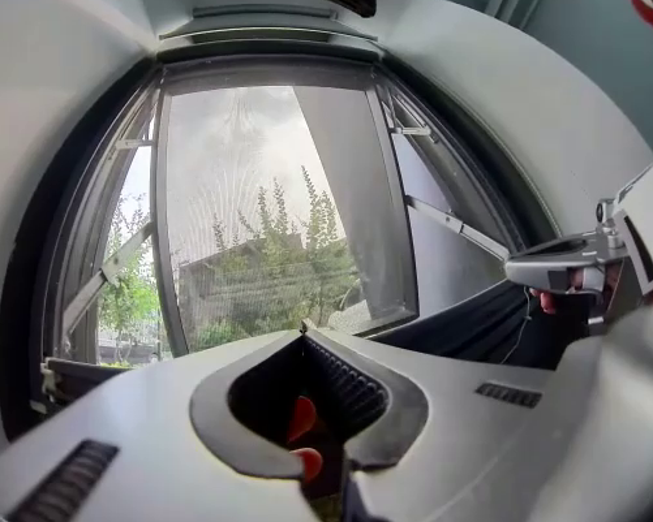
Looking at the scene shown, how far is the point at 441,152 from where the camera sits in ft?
1.293

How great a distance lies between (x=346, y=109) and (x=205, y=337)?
2.600ft

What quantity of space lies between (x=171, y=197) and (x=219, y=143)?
191 mm

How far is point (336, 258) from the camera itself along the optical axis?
550 millimetres

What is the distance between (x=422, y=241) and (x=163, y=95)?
2.799 feet

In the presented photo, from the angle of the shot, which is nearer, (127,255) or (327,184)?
(127,255)

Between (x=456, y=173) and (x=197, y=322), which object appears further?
(x=197, y=322)

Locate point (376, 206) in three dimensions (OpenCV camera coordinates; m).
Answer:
(0.152, -0.164, 0.576)

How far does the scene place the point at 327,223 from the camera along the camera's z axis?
1.751 feet

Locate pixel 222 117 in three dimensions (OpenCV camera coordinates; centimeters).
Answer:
(-28.6, -39.3, 41.2)

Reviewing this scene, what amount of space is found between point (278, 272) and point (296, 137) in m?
0.384

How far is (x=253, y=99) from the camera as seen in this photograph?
0.432 metres

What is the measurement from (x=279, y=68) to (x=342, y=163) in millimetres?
347

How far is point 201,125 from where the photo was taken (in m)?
0.396

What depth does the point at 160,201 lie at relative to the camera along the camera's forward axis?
0.368 meters

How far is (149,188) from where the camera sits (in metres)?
0.343

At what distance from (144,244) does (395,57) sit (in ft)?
2.901

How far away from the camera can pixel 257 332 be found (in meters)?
0.491

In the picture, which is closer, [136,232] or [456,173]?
[136,232]

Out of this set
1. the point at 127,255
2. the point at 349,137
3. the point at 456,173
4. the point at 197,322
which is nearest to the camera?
the point at 127,255

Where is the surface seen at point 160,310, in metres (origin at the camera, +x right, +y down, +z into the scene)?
(-0.392, 0.133, 0.382)

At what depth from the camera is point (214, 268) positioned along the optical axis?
0.445 m

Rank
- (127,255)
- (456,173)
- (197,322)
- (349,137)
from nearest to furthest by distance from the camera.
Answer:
(127,255), (456,173), (197,322), (349,137)
